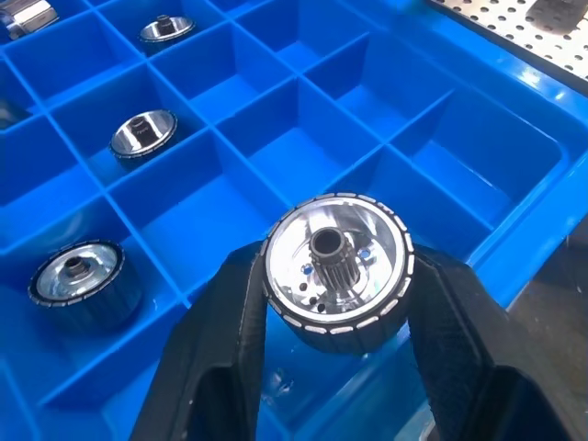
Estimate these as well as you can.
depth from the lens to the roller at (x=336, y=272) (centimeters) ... 8.8
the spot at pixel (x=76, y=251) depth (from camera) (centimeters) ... 14.3
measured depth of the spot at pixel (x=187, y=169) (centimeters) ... 16.6
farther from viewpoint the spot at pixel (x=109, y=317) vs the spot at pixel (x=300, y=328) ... spot at pixel (x=109, y=317)
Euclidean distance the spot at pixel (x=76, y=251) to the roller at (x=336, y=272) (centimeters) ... 11.2
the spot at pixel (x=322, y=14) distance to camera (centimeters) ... 20.5
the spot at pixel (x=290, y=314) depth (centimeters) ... 8.9
